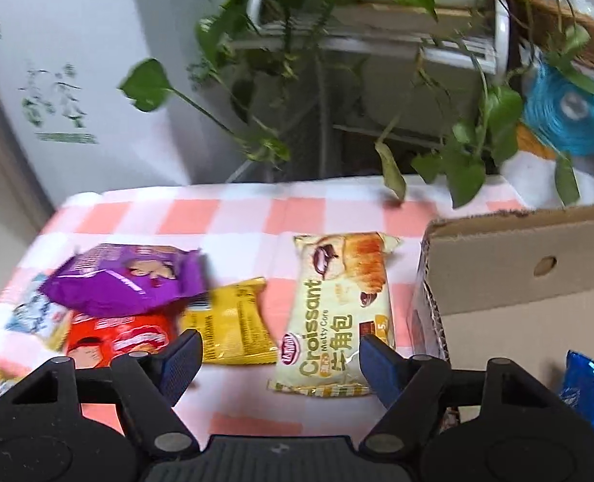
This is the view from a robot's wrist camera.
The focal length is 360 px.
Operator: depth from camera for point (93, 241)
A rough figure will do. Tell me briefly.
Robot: The camera sees point (93, 241) at a depth of 13 inches.
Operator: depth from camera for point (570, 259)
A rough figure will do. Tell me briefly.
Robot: The camera sees point (570, 259) at a depth of 7 inches.
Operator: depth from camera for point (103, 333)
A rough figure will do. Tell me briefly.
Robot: The camera sees point (103, 333) at a depth of 8 inches.
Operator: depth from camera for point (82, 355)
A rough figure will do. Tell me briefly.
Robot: The camera sees point (82, 355) at a depth of 8 inches.
